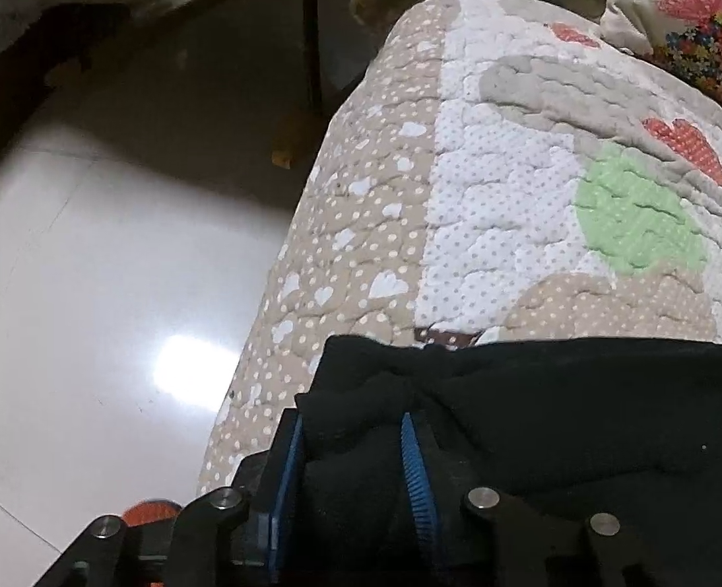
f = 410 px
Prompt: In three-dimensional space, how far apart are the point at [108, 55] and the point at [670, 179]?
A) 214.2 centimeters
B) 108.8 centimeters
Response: B)

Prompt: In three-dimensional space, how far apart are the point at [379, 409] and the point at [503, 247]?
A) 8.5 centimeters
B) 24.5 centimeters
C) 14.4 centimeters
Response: A)

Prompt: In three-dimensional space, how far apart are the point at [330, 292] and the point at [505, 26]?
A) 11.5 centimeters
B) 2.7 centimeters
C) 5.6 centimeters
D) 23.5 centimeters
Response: D)

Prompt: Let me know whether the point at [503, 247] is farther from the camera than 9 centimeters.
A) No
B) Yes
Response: B)

